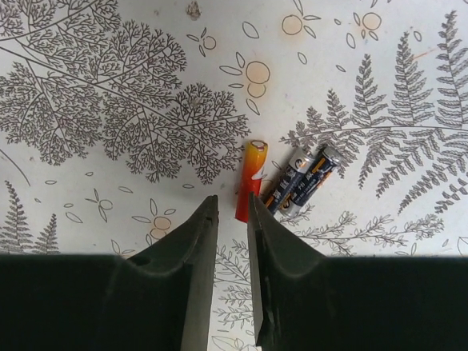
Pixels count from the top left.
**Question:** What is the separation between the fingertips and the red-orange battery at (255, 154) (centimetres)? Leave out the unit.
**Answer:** 2.5

